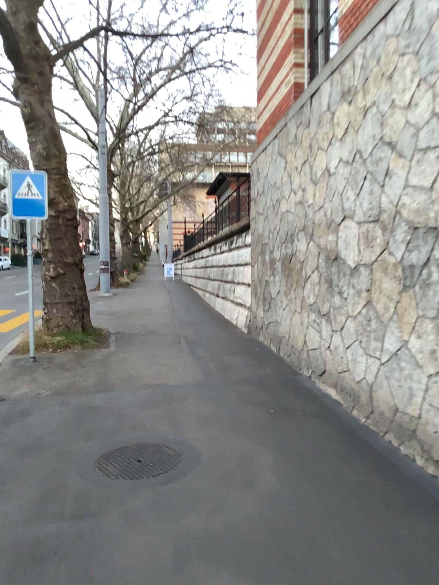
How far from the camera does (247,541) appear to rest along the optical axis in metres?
2.67

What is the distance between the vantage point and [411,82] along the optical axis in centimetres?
360

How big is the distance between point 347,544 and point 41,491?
2036 millimetres

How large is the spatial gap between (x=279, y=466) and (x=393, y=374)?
124cm

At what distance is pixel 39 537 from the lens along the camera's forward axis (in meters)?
2.77

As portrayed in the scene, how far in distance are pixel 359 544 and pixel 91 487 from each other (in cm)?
180

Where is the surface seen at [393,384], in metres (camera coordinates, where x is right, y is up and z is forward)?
(1.45, -0.81, 4.00)

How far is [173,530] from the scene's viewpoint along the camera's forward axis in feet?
9.18

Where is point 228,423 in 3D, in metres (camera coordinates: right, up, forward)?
(0.09, -1.28, 4.53)

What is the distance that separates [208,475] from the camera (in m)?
3.48

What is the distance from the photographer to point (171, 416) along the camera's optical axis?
477cm

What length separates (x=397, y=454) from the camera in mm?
3693

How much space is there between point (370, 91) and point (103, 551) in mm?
4147

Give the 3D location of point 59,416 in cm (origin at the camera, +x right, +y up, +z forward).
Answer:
(-157, -129, 478)

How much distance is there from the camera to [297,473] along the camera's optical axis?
3.47 meters

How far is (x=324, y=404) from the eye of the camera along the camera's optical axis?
196 inches
